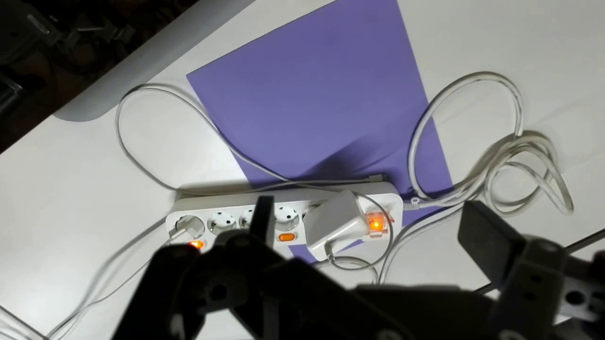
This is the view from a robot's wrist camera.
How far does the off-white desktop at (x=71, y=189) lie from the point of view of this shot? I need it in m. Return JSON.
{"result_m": 0.471}
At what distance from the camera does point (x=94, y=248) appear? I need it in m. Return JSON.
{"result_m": 0.514}
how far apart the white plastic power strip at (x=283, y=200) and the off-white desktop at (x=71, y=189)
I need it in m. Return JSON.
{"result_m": 0.290}
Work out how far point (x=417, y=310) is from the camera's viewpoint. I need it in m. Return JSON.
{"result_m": 0.088}
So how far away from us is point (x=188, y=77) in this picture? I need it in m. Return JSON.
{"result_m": 0.417}
